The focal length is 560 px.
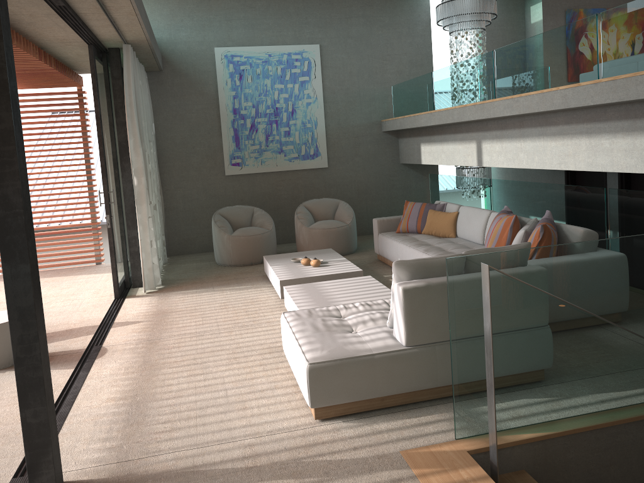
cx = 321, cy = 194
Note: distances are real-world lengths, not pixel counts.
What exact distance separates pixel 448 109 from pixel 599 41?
15.1ft

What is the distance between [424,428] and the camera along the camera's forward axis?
3.08 metres

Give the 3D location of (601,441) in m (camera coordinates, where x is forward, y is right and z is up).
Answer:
(3.02, 1.52, -1.34)

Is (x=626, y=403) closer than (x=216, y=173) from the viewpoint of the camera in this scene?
Yes

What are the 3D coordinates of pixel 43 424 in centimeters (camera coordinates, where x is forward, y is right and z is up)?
(266, -133, -110)

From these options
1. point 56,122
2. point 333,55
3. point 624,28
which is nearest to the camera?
point 624,28

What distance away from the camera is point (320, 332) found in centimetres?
361

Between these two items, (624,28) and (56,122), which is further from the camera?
(56,122)

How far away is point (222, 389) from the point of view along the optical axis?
12.4ft

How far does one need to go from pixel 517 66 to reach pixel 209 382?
4.35 m

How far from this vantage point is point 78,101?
28.2 feet

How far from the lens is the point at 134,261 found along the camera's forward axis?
6916 mm

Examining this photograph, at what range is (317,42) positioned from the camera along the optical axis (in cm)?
927

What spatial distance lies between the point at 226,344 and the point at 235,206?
3961 mm

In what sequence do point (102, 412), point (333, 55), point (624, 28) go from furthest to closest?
point (333, 55)
point (624, 28)
point (102, 412)

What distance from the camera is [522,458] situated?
9.57 feet

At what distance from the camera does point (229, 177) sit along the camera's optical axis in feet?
29.9

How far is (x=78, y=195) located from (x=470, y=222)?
921 cm

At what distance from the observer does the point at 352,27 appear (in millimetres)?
9382

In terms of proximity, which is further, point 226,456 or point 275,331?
point 275,331

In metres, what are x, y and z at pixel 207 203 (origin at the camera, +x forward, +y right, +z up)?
(9.06, -1.86, -0.14)

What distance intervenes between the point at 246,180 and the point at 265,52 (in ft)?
6.91

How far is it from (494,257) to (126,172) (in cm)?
515
